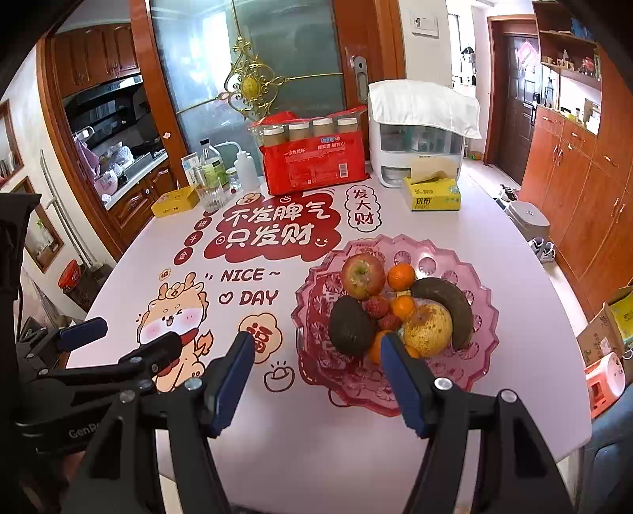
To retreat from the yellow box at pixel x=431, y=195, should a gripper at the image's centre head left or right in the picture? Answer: left
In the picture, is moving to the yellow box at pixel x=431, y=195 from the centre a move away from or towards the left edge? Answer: away from
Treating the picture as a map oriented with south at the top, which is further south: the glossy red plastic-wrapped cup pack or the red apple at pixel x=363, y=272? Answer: the glossy red plastic-wrapped cup pack
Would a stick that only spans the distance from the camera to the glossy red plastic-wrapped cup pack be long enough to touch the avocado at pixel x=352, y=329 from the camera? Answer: yes
